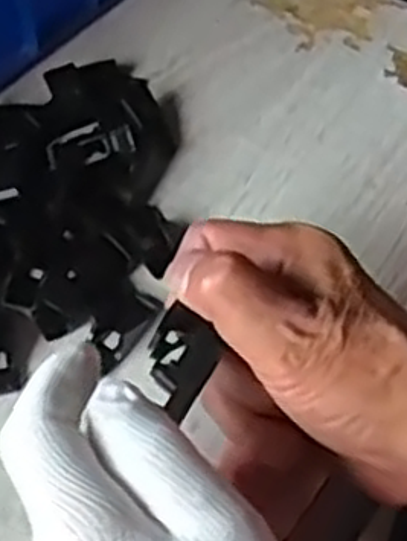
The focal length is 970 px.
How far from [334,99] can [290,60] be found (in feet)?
0.13

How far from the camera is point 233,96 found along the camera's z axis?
20.52 inches

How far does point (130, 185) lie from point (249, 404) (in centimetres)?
14.1

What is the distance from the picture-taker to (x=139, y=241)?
45.7 centimetres

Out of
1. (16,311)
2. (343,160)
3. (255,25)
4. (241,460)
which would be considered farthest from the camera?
(255,25)

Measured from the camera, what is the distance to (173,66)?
53.7 cm

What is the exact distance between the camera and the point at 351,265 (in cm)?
35.5

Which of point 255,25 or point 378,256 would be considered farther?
point 255,25

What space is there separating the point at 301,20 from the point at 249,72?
5.3 centimetres

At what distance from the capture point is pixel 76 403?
1.058 ft

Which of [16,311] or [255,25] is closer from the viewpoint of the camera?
[16,311]

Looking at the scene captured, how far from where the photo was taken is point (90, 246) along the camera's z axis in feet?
1.45

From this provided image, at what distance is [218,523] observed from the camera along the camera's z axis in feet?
0.96

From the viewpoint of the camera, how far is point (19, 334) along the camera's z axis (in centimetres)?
43.0

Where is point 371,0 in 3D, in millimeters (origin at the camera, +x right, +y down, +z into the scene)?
(100, -160, 564)

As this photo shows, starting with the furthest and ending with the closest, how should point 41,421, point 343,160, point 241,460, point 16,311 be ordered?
point 343,160 > point 16,311 > point 241,460 > point 41,421

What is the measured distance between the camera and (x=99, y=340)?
429 mm

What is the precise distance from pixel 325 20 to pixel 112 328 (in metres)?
0.24

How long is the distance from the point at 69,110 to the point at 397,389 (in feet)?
0.79

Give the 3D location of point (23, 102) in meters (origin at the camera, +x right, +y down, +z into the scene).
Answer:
(-0.095, -0.088, 0.505)

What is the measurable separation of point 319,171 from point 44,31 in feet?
0.57

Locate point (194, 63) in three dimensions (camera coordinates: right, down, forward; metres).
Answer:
(-0.005, -0.117, 0.538)
